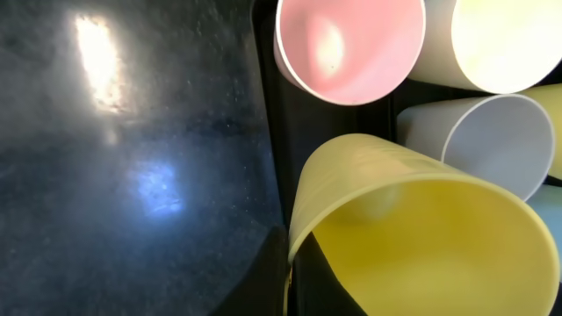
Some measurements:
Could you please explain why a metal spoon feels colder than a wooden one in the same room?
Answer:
Metal conducts heat away from your hand faster than wood does.
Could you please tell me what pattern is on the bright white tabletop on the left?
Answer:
The surface on the left is dark, not white.
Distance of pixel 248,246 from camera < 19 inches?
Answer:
yes
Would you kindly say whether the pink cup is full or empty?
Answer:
The pink cup looks empty.
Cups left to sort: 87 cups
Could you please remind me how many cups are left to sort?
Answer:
87 cups
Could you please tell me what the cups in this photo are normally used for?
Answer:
They are normally used for holding drinks.
